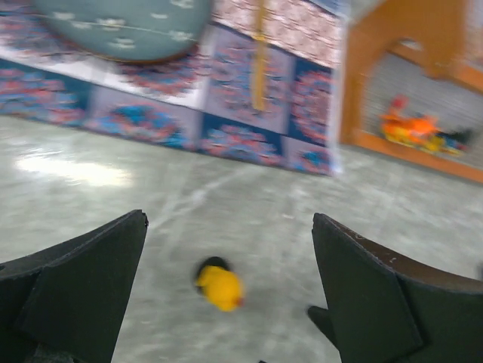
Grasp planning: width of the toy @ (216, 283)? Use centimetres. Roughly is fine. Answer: It measures about 4 centimetres.
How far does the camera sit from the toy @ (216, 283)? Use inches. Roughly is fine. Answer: Close to 12 inches.
